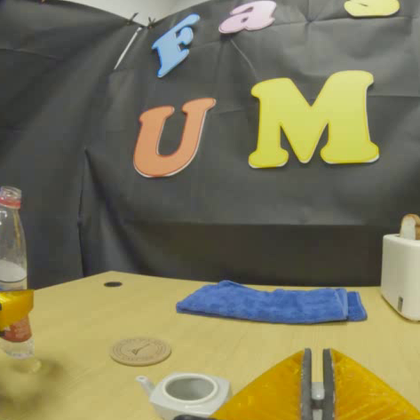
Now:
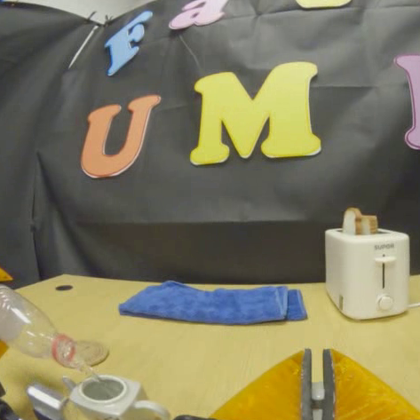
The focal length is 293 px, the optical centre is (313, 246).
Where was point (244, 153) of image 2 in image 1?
[303, 158]
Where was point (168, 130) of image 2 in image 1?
[224, 133]
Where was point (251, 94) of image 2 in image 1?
[309, 101]
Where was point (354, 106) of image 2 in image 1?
[410, 116]
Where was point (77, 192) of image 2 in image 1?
[129, 190]
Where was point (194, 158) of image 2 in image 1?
[253, 161]
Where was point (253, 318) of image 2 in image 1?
[316, 318]
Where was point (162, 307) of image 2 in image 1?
[222, 306]
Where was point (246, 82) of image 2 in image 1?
[303, 88]
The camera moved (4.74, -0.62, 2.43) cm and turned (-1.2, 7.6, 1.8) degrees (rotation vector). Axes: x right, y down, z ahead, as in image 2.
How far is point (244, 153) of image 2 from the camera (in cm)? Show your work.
Same point in image 1: (303, 158)
Lens distortion: too large to triangulate
Depth by eye ≈ 73.2 cm
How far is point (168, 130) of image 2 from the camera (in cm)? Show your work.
Same point in image 1: (224, 133)
Lens distortion: too large to triangulate
Depth by eye ≈ 74.7 cm
